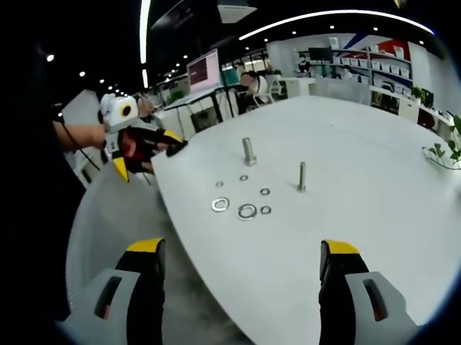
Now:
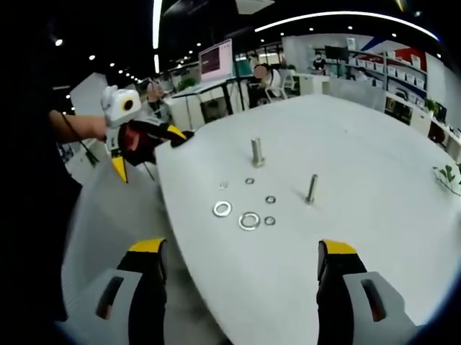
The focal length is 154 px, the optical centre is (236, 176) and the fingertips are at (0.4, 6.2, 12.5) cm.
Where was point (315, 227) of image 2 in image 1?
[309, 211]
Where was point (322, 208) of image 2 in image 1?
[313, 195]
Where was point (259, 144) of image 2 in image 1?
[250, 143]
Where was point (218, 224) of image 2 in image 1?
[217, 218]
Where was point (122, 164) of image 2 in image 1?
[124, 164]
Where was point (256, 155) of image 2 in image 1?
[248, 154]
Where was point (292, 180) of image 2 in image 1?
[284, 172]
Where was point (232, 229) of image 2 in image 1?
[231, 220]
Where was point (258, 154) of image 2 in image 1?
[250, 153]
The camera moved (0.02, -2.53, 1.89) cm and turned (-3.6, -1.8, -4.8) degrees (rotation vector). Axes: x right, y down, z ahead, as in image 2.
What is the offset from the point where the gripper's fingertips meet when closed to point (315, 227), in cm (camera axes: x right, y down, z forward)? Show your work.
In image 1: (309, 211)
Lens distortion: too large to triangulate
Depth by eye ≈ 20.2 cm
Right of the camera ≈ 12.1 cm
Down from the camera ≈ 7.8 cm
Offset = (right, down, depth) - fingertips = (12.1, 7.8, 20.2) - (0.4, 6.2, 12.5) = (11.7, 1.6, 7.7) cm
If I closed now, would that point be between the fingertips? no
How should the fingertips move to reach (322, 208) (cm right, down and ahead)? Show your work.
In image 1: (313, 195)
Lens distortion: too large to triangulate
Depth by eye ≈ 22.5 cm
Right of the camera ≈ 14.5 cm
Down from the camera ≈ 5.4 cm
Offset = (right, down, depth) - fingertips = (14.5, 5.4, 22.5) - (0.4, 6.2, 12.5) = (14.1, -0.8, 10.0) cm
If I closed now, would that point be between the fingertips? no
